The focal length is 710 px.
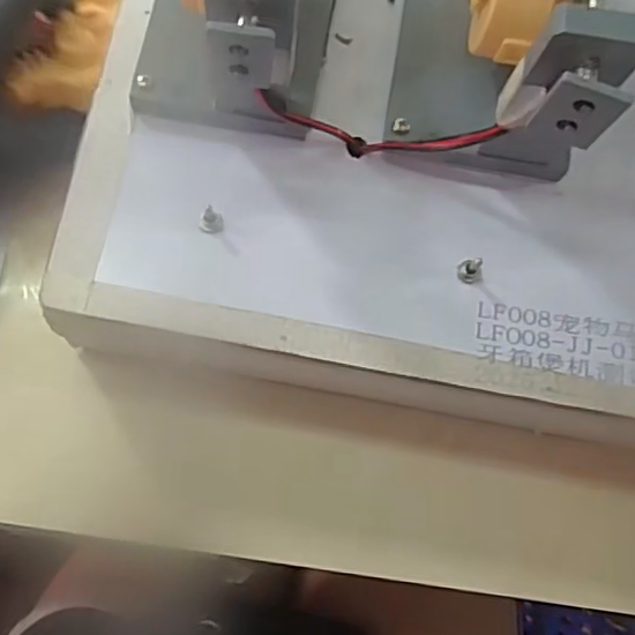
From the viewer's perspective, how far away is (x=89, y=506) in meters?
0.31

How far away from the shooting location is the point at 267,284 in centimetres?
26.1

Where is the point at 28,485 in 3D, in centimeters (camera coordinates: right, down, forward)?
(-13.0, 7.5, 30.9)

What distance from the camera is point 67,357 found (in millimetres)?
316

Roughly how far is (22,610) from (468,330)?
1.210 feet

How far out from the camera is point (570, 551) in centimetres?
31.7

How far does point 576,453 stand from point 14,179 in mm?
276

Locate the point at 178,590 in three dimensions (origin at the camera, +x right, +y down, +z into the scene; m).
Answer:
(-0.086, 0.164, 0.427)

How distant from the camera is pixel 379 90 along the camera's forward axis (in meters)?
0.28

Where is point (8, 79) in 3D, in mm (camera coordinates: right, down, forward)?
(-133, -102, 290)

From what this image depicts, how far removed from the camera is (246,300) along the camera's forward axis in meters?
0.26

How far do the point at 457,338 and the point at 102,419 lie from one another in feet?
0.54

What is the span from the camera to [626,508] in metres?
0.33

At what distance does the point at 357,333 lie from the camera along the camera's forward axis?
259 mm

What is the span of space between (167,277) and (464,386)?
11.4 cm

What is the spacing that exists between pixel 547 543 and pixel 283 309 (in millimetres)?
159

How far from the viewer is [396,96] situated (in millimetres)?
279

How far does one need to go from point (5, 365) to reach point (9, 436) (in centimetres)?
3.2
